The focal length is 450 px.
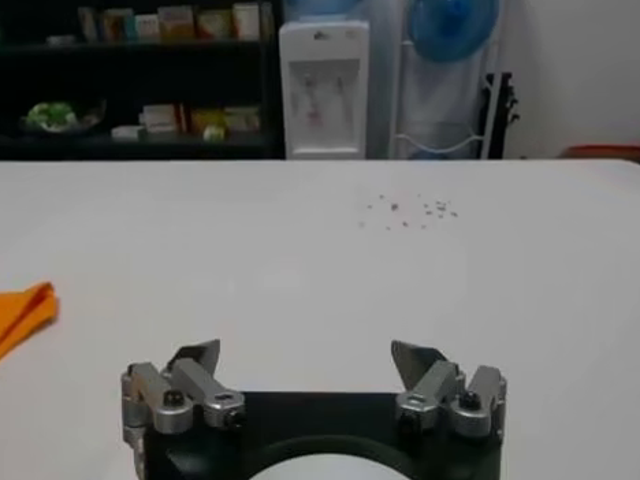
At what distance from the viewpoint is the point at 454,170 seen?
0.649 meters

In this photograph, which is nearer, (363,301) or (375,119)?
(363,301)

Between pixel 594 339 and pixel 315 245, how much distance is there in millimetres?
260

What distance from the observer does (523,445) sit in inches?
11.25

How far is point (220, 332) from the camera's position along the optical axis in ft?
1.223

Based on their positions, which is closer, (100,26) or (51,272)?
(51,272)

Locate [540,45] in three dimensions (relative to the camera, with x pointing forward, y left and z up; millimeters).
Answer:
(1756, -818, 723)

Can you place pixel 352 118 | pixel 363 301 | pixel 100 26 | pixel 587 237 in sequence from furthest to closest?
1. pixel 100 26
2. pixel 352 118
3. pixel 587 237
4. pixel 363 301

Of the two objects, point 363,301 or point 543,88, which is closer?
point 363,301

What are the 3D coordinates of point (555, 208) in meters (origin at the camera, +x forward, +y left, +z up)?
(0.546, -0.272, 0.036)

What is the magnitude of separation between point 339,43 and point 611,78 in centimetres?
108.1

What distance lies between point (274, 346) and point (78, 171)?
1.691 ft

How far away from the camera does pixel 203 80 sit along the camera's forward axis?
1.922 meters

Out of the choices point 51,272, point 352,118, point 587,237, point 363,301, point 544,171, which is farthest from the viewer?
point 352,118

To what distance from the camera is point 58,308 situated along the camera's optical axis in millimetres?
401

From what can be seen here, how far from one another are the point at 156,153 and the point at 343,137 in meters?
0.912

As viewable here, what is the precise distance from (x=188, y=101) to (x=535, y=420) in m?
1.960

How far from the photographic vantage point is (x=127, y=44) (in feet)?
5.412

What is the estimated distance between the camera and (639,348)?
354 millimetres

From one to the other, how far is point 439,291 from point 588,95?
1.790 metres

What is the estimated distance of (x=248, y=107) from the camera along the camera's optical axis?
1.893 metres

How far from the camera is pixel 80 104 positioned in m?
2.013

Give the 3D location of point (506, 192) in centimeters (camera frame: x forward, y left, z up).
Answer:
(58.5, -23.1, 6.0)
